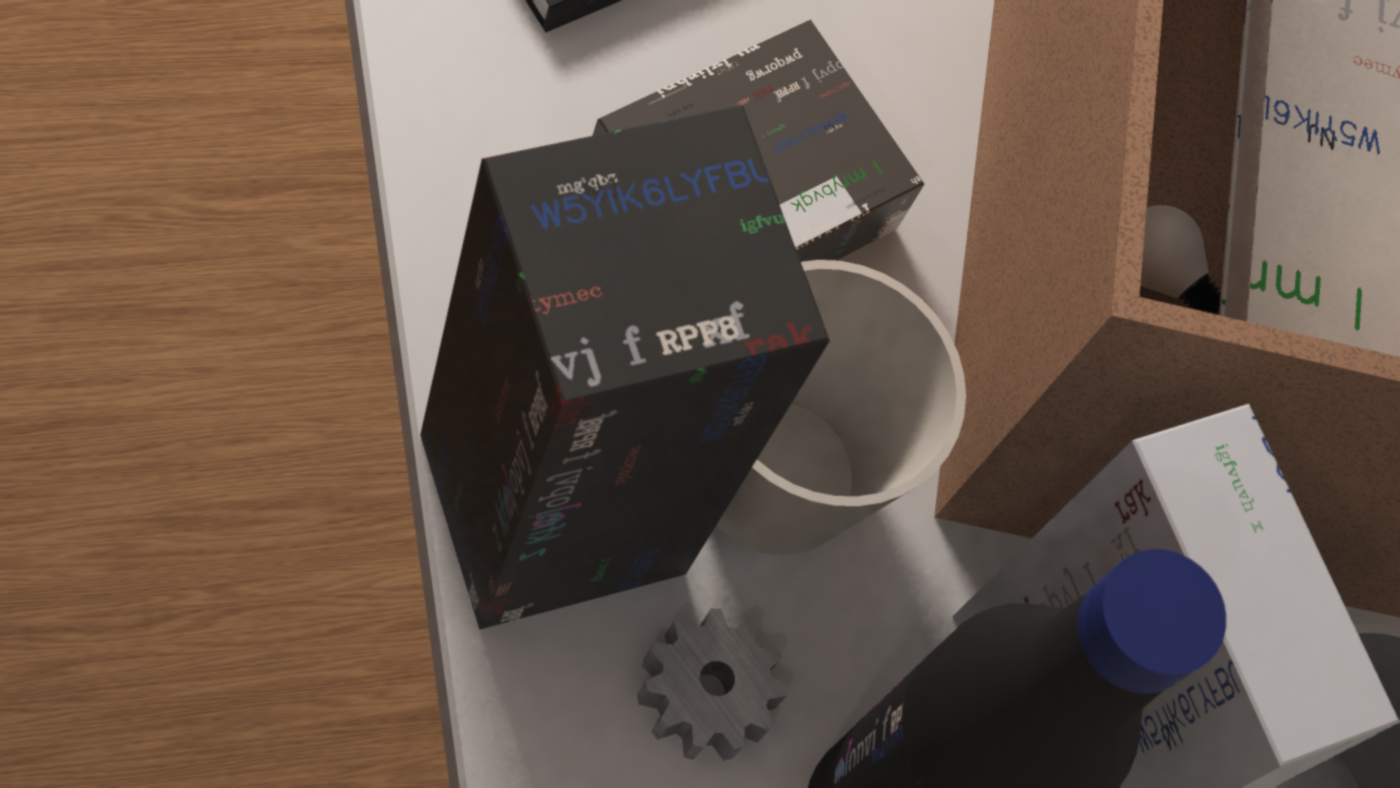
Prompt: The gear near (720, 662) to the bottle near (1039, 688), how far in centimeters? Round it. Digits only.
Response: 18

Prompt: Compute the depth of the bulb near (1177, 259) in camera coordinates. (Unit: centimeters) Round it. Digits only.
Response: 80

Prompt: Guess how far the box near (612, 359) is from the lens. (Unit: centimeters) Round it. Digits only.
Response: 56

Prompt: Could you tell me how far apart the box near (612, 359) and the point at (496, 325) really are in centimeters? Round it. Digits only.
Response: 5

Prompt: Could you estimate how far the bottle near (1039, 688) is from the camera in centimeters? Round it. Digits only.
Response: 56

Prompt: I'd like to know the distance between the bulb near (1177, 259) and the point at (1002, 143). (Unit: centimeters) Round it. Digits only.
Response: 7

